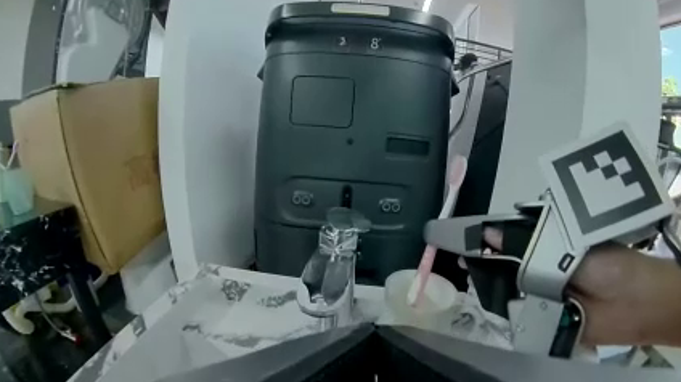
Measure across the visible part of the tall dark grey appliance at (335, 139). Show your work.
Real span ~ 52.0 cm
Opposite edges: (256, 133), (447, 149)
Apparent span = sqrt((447 - 256)**2 + (149 - 133)**2) = 192 px
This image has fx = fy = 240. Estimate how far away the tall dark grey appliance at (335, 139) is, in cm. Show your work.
Distance = focal length * real span / apparent span = 240 * 52.0 / 192 = 65.0 cm
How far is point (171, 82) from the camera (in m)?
0.47
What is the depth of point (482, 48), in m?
4.99
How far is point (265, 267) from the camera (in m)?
0.71
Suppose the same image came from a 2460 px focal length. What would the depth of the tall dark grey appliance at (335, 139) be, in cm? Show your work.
Distance = focal length * real span / apparent span = 2460 * 52.0 / 192 = 666.2 cm
